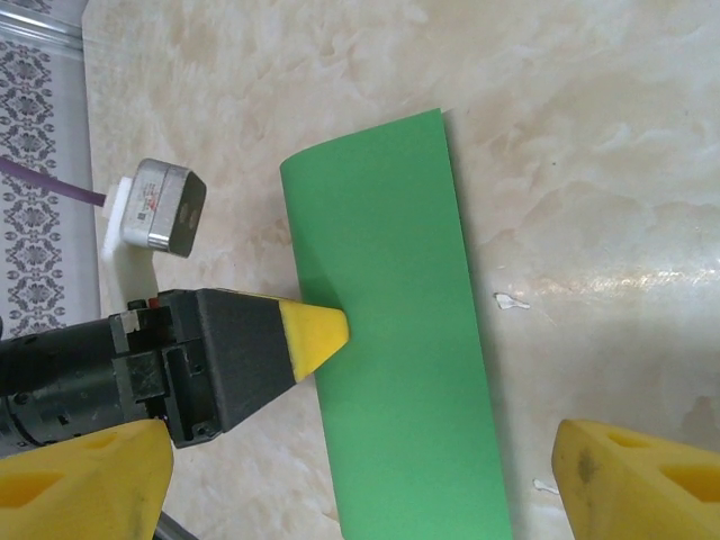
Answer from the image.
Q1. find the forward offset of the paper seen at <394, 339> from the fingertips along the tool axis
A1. Still 4.5 in.

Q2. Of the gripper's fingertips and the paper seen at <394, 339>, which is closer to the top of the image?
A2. The paper seen at <394, 339> is nearer the top of the image than the gripper's fingertips.

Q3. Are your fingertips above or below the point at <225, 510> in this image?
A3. The fingertips appear above the point at <225, 510> in the image.

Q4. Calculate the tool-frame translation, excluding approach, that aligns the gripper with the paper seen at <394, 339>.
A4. Move the gripper 0.7 in right and 2.0 in down.

